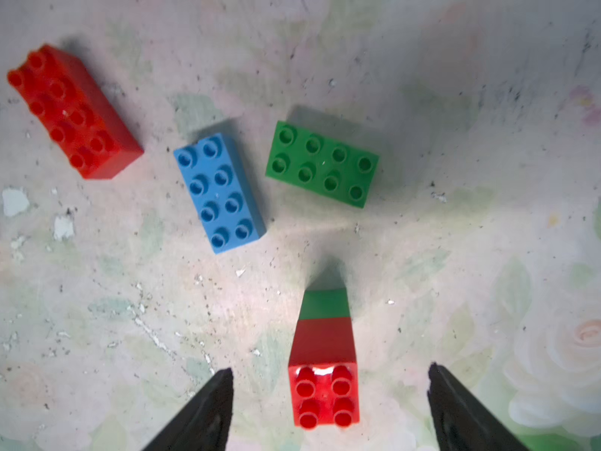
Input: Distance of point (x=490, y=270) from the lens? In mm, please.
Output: 169 mm.
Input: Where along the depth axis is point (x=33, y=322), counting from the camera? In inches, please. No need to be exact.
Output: 9 in.
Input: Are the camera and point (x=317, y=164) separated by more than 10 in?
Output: No.
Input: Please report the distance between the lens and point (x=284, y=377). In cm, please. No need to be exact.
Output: 20 cm.
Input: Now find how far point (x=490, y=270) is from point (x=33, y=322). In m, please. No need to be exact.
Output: 0.35 m.
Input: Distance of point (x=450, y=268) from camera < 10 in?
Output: Yes.
